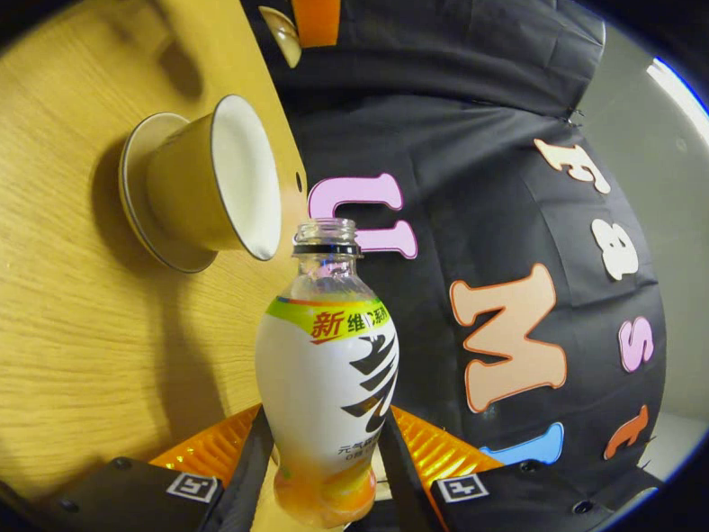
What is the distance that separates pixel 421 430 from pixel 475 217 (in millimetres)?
910

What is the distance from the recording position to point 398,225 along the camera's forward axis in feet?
2.98

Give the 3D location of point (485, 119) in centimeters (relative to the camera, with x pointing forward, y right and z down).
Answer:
(103.7, 59.4, -74.1)

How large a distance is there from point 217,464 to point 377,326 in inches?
3.39

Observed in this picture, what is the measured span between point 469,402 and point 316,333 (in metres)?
0.81

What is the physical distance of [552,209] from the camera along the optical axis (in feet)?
2.90

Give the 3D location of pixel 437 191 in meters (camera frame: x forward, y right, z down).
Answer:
(0.945, 0.291, -0.294)

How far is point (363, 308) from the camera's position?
109mm

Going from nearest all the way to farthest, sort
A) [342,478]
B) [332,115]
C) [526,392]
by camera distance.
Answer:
1. [342,478]
2. [526,392]
3. [332,115]

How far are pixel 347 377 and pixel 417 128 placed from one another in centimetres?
115.7

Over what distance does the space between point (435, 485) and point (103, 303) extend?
12.6cm

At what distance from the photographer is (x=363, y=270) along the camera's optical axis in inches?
33.59

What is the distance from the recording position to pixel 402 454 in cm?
8.6

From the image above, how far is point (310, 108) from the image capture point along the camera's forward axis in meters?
0.95

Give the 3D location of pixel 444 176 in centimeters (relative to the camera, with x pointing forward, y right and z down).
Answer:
(96.7, 32.7, -36.5)

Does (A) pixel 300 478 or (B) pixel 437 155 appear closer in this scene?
(A) pixel 300 478

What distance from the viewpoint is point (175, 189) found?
79 millimetres

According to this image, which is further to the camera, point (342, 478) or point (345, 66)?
point (345, 66)

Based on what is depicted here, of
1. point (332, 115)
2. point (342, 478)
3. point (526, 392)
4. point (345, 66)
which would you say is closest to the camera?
point (342, 478)

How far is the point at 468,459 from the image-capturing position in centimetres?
7.9

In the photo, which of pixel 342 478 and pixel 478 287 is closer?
pixel 342 478

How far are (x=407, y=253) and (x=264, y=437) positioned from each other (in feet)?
2.61

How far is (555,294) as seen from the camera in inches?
30.09
